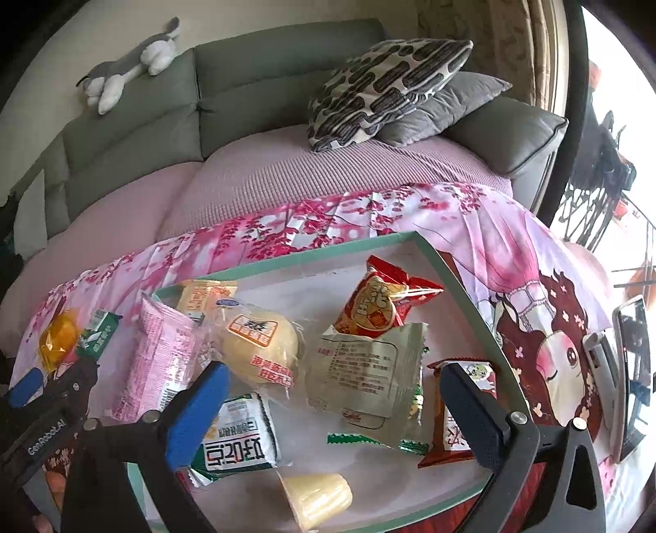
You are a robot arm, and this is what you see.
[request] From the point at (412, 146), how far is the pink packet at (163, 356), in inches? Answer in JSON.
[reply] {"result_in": 21.8}
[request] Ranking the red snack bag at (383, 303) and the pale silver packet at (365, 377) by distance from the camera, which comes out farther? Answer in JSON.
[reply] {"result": "red snack bag"}
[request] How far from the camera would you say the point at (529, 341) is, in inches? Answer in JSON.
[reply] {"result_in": 6.9}
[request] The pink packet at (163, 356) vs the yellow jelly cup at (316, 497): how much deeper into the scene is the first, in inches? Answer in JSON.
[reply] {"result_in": 1.5}
